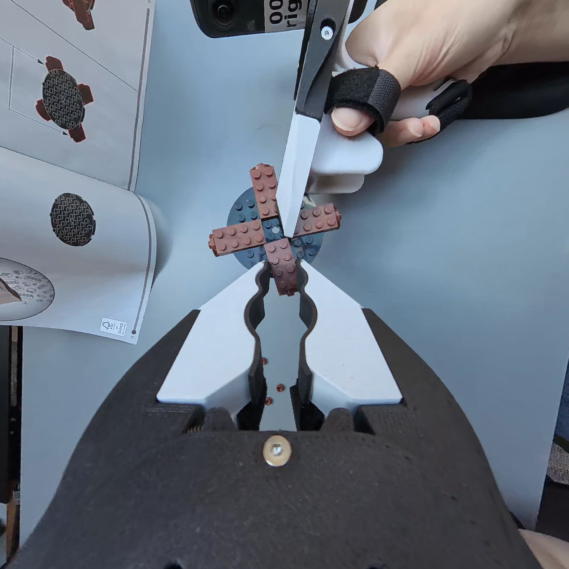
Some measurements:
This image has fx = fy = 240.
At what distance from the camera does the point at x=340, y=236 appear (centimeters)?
It's roughly 23.6 cm from the lens.
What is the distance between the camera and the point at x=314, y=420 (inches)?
10.2 in from the camera.
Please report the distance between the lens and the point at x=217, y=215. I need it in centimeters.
That's 25.2 cm.
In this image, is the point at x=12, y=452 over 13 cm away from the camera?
Yes.
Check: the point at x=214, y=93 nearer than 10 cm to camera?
No.
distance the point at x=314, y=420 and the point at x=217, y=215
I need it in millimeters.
Roughly 244 mm in a straight line.
